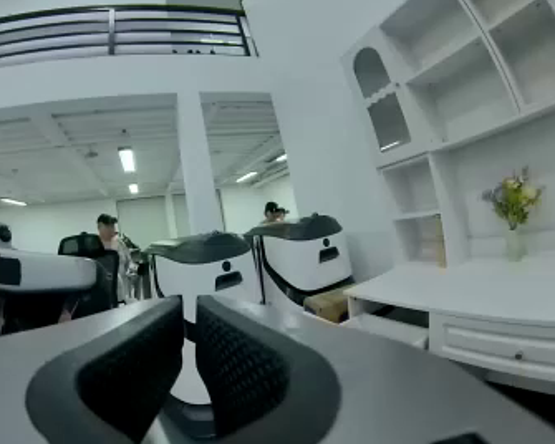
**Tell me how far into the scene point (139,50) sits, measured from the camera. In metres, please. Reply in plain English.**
Point (139,50) appears at a camera distance of 1.96 m.

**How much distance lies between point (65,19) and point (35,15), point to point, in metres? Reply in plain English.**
The Euclidean distance from point (65,19) to point (35,15) measures 0.40 m.

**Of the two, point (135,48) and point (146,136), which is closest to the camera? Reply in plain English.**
Of point (135,48) and point (146,136), the one in front from the camera's view is point (135,48).

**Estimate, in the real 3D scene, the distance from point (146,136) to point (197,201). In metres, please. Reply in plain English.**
Measured point to point, point (146,136) and point (197,201) are 1.88 m apart.

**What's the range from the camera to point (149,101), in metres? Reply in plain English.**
Judging by eye, point (149,101) is 1.98 m from the camera.

